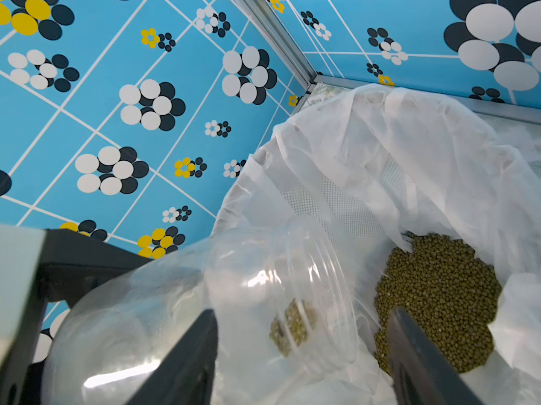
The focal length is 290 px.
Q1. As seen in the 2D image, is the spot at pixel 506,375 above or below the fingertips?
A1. The spot at pixel 506,375 appears below the fingertips in the 2D image.

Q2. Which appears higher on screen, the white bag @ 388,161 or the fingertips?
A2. The white bag @ 388,161 is higher in the picture.

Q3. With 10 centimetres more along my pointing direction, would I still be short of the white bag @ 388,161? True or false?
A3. true

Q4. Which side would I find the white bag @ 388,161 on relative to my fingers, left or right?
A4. Right, no doubt.

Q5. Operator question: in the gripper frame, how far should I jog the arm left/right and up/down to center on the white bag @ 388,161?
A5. Move the gripper 8.8 centimetres to the right and 3.5 centimetres down.

